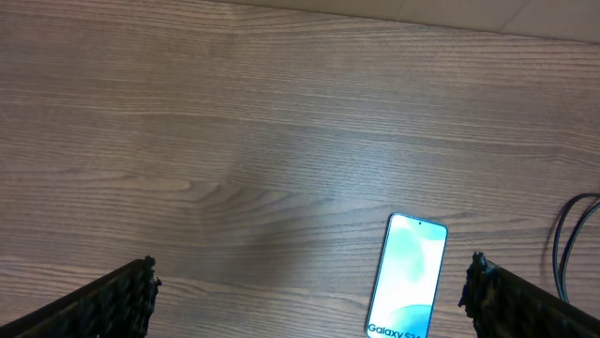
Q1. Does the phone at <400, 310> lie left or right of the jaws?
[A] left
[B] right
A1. B

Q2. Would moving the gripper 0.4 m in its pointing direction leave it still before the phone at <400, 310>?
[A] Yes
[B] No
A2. B

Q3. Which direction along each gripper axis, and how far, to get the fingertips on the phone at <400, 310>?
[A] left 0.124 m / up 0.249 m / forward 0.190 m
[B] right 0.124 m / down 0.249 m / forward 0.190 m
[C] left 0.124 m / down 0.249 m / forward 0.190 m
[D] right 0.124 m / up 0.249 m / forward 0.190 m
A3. B

